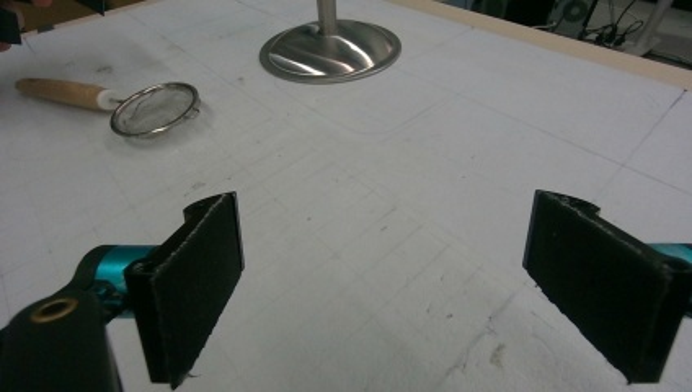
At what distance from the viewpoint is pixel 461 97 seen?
0.969 feet

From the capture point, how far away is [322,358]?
0.155 m

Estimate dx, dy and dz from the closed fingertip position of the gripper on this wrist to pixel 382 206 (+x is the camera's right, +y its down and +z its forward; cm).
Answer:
(1.4, 0.0, 10.3)

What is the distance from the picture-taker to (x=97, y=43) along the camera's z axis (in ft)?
1.381

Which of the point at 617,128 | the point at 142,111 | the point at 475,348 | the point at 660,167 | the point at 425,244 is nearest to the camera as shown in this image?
the point at 475,348

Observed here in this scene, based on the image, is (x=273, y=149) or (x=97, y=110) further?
(x=97, y=110)

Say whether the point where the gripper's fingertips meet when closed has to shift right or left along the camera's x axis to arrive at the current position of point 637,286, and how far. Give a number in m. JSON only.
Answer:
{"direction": "right", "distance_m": 0.046}

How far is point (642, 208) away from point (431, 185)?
0.391 feet

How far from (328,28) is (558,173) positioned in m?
0.254

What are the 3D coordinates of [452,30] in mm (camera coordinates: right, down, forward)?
(119, -183, 391)

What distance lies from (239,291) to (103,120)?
8.96 inches

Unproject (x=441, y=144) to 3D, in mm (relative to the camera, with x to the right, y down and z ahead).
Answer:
(69, -36, 254)

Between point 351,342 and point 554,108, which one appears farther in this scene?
point 554,108

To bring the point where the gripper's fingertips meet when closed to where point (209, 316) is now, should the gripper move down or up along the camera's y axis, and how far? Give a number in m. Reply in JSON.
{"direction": "down", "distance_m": 0.021}

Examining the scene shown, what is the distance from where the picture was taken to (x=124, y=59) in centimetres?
38.6

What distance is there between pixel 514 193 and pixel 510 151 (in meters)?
0.041

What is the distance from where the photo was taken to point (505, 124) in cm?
26.6

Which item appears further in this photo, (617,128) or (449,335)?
(617,128)

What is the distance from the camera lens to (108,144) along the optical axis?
27.8cm

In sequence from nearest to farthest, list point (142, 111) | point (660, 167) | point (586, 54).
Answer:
1. point (660, 167)
2. point (142, 111)
3. point (586, 54)

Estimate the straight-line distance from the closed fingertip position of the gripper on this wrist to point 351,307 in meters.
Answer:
0.076

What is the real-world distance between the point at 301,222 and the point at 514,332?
4.85 inches

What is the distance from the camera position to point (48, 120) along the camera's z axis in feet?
1.011

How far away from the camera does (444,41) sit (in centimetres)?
37.2

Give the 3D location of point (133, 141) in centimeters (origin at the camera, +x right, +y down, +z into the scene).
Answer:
(-16.8, -4.3, 27.9)

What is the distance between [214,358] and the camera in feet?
0.518

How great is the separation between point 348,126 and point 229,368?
0.605 ft
